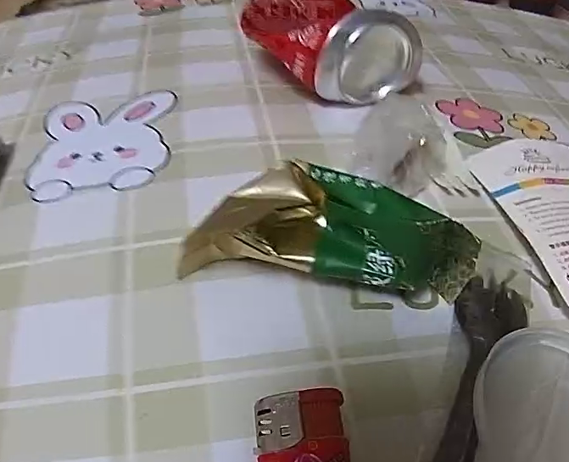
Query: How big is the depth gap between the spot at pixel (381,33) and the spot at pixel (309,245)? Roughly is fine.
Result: That's about 0.08 meters.
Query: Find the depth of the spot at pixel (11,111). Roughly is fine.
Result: The depth is 0.28 meters.
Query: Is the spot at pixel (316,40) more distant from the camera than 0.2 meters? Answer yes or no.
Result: Yes.
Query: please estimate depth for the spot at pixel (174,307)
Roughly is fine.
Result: It's about 0.17 meters away.
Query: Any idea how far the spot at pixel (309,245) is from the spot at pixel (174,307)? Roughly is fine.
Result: roughly 0.05 meters
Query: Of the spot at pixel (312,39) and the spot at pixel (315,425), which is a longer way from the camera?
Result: I'd go with the spot at pixel (312,39).
